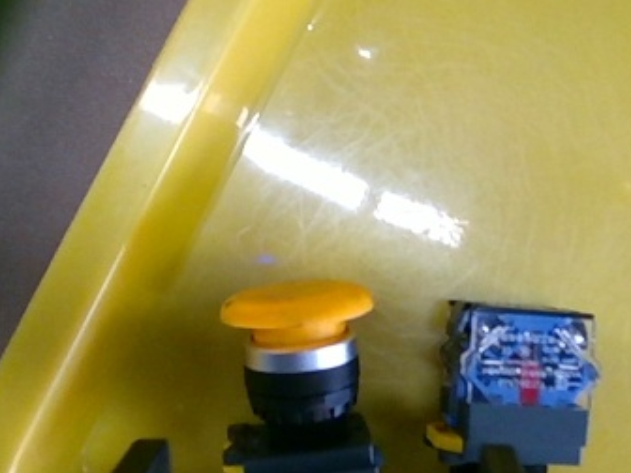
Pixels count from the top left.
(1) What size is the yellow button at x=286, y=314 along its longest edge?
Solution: It's 1.4 in long.
